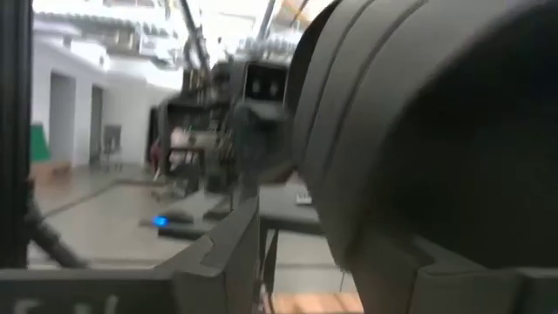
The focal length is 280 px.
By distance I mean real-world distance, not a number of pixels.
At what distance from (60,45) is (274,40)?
3629 millimetres

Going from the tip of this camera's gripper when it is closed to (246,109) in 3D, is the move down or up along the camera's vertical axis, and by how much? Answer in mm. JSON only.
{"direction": "up", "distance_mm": 54}

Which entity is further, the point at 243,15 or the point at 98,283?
the point at 243,15

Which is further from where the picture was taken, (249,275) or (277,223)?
(277,223)

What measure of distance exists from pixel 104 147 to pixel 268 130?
18.869 ft

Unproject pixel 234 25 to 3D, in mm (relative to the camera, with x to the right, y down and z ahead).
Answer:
(-588, -1872, 3970)

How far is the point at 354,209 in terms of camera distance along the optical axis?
0.280ft

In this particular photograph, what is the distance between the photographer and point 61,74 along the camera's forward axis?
4667mm

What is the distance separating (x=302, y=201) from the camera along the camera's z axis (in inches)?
42.07

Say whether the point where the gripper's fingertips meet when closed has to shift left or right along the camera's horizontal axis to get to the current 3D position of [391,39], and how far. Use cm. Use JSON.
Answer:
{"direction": "right", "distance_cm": 2.1}

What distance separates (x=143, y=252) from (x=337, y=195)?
307.7 cm

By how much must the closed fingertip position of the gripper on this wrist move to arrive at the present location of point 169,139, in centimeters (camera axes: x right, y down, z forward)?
(-8.6, -3.1, 8.9)

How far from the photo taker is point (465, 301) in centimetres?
4.7

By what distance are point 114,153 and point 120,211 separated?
168.8cm

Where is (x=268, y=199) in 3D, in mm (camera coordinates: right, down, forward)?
(-29, 157, 1078)

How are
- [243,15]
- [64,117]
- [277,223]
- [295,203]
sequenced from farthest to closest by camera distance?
[64,117] > [243,15] > [295,203] > [277,223]

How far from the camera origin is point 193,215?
1.017 metres

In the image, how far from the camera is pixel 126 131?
5022 mm

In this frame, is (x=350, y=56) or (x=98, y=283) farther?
(x=350, y=56)

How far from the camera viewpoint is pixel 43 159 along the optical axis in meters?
4.306

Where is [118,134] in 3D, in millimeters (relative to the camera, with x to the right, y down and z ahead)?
(-2840, -419, 5025)

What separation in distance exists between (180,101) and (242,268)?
0.537 ft

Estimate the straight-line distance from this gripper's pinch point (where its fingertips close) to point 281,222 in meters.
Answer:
0.799

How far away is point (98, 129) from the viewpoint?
16.443ft

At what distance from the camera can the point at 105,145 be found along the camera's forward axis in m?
5.044

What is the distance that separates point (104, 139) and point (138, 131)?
0.638m

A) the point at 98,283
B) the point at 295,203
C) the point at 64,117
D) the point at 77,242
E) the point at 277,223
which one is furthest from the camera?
the point at 64,117
